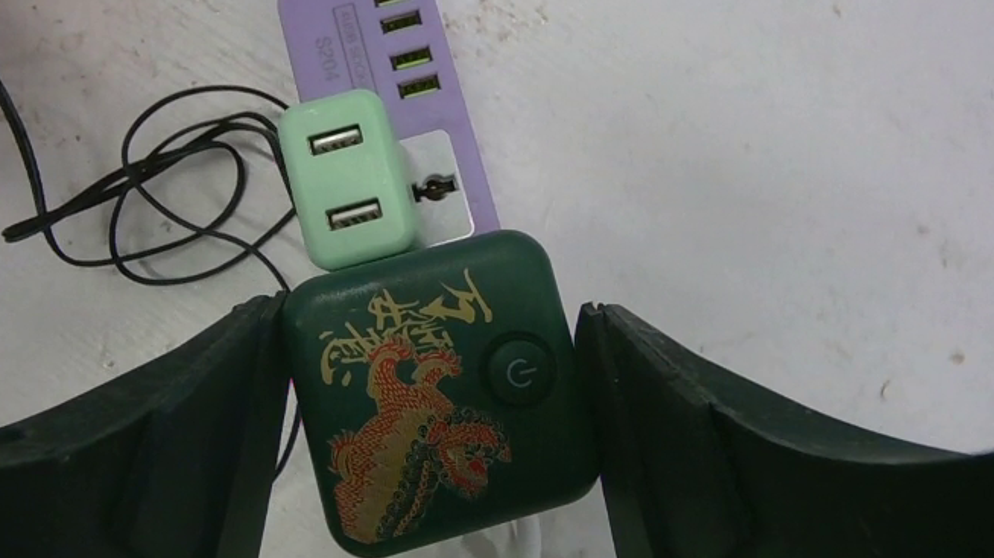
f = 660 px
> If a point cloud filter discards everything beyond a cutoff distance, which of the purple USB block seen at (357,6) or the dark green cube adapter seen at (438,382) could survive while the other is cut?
the dark green cube adapter
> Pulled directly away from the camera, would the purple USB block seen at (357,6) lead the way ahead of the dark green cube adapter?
yes
